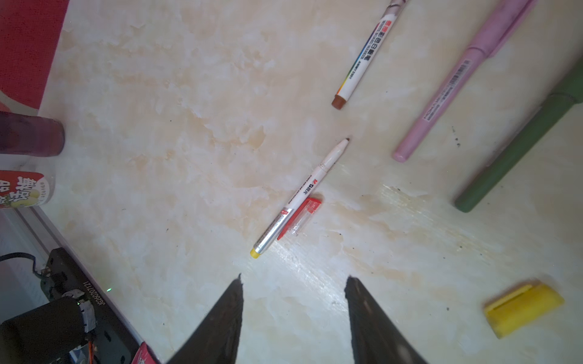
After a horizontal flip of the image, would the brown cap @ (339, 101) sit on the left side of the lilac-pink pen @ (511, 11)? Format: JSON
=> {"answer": "no"}
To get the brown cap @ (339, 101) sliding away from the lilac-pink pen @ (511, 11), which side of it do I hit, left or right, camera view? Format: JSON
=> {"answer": "right"}
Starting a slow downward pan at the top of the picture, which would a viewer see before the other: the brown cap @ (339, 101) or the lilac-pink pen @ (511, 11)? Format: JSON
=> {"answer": "the lilac-pink pen"}
